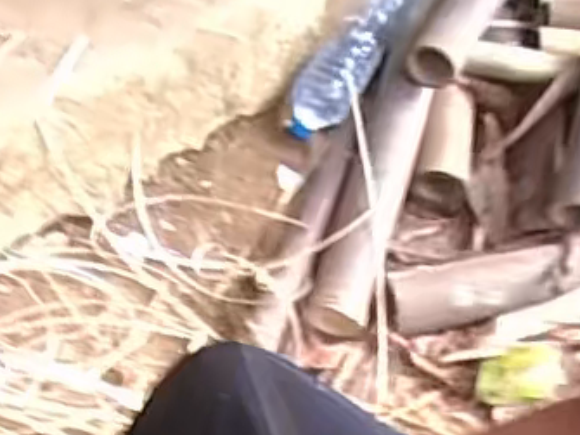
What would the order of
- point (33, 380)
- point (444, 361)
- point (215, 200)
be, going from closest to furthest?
point (33, 380) → point (444, 361) → point (215, 200)

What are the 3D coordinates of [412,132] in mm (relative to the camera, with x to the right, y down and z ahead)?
(163, -113, 1325)

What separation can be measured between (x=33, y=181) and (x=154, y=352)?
24.8 centimetres

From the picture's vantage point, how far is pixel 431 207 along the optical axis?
133.2 cm

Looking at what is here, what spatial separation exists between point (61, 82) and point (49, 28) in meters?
0.10

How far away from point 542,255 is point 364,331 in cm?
24.6

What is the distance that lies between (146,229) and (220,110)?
18.6 cm

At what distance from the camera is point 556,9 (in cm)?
155.6

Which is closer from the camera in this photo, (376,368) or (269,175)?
(376,368)

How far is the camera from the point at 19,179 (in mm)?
1125

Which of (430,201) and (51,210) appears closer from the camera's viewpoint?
(51,210)

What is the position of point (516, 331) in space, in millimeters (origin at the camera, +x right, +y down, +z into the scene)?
(274, 139, 1205)

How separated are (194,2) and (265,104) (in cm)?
17.6

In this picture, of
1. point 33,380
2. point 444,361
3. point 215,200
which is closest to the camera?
point 33,380

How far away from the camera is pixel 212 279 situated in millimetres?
1226

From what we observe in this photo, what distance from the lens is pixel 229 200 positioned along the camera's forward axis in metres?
1.31

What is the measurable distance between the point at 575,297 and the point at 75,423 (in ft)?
2.04

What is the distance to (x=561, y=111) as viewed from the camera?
1367 mm

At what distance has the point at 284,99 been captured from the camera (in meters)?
1.38

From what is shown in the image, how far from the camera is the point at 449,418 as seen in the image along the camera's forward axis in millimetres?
1129

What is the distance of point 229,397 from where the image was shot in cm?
55.6

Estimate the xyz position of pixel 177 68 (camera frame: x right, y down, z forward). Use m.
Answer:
(-0.140, -0.184, 1.211)

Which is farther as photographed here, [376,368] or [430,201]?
[430,201]
